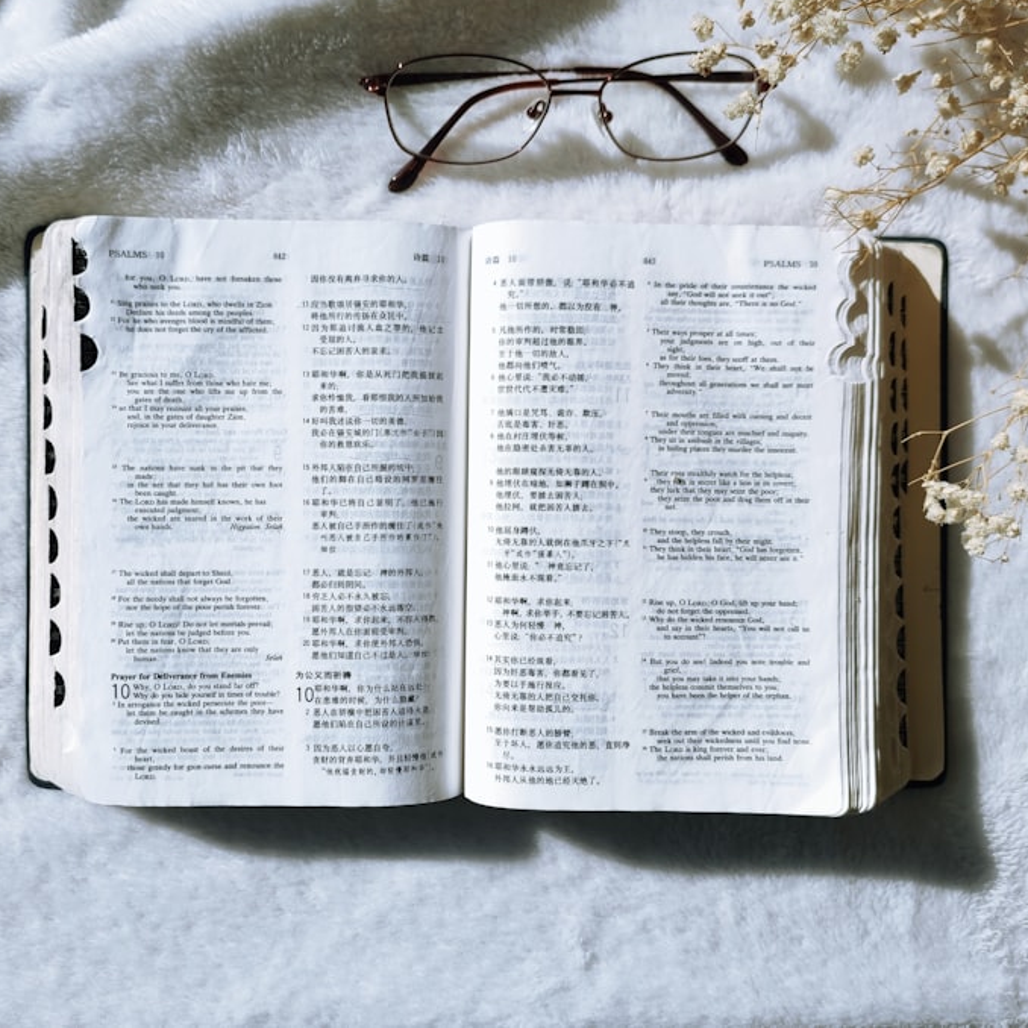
### Planning a pinch grasp on the book page @ (x=657, y=519): how wide is it in m? Reply in plain English.
I'd put it at 0.125 m.

### Among the eyeglass frame and the book page @ (x=657, y=519), which one is larger lengthwise? Reply in plain English.
The book page is bigger in reality.

### For this image, determine the depth of the eyeglass frame. In m, please. Reply in plain English.
It's roughly 0.597 m from the lens.

